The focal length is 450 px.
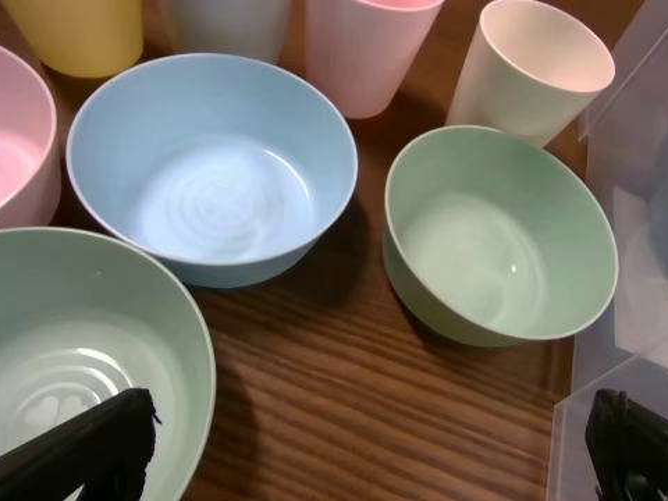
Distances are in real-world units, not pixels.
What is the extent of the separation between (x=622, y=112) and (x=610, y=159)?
3.0 centimetres

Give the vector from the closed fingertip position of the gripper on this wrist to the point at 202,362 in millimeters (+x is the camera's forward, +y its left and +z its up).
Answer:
(67, 53, -5)

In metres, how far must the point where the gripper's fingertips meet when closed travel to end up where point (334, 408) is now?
0.11

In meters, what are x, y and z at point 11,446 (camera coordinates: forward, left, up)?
(0.172, 0.115, -0.070)

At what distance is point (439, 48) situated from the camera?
347mm

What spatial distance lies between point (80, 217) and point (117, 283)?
0.208 ft

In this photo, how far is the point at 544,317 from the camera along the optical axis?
0.737ft

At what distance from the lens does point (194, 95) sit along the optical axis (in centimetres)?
23.9

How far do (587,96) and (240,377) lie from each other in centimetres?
21.1

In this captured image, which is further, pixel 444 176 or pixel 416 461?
pixel 444 176

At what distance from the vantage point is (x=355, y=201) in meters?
0.26

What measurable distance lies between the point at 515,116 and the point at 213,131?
0.16 m

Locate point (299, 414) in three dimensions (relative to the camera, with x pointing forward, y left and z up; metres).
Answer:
(0.193, 0.014, -0.069)

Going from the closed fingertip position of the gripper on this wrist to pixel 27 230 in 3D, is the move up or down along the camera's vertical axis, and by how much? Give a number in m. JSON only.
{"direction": "up", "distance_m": 0.041}

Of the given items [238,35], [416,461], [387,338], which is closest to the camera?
[416,461]

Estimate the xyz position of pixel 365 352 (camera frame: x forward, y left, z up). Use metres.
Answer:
(0.211, -0.015, -0.048)

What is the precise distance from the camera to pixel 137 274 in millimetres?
174

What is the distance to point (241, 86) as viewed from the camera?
24.2cm

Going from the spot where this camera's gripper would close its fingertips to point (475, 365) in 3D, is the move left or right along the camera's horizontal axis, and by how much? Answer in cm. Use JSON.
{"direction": "right", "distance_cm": 6.2}

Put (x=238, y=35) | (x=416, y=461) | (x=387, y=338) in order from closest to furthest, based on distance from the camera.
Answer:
(x=416, y=461), (x=387, y=338), (x=238, y=35)

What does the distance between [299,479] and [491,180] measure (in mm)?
185

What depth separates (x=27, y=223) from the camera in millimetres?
187

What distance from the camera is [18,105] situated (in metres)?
0.22

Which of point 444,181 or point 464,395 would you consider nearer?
point 464,395

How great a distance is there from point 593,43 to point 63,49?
0.937ft

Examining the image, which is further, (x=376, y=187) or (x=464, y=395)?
(x=376, y=187)

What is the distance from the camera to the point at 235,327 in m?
0.21
